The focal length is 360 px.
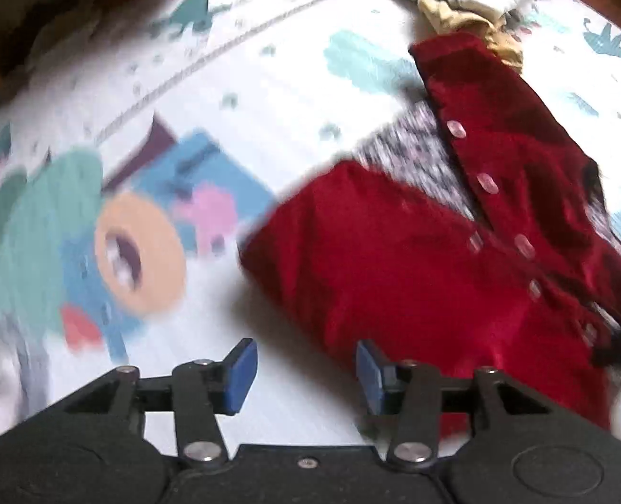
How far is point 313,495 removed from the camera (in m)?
0.049

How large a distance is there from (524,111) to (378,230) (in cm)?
20.7

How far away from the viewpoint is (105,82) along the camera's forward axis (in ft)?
1.604

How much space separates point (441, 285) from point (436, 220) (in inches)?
2.28

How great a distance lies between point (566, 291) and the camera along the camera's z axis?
0.783 ft

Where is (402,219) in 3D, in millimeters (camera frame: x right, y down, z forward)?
(74, -27, 282)

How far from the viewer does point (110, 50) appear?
0.539 metres

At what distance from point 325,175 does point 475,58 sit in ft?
0.725

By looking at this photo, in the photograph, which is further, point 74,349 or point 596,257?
point 74,349

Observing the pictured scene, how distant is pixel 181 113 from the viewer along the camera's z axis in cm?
41.6

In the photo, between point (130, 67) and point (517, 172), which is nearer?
point (517, 172)

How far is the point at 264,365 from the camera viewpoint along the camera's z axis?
0.933 ft

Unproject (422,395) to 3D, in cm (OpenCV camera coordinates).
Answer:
(2.9, 3.6, 8.2)

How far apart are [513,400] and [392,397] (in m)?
0.034

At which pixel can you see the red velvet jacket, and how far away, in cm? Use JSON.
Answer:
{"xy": [425, 272], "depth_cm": 25.7}

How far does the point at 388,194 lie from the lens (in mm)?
293

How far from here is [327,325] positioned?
9.82 inches

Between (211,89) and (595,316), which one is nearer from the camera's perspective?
(595,316)
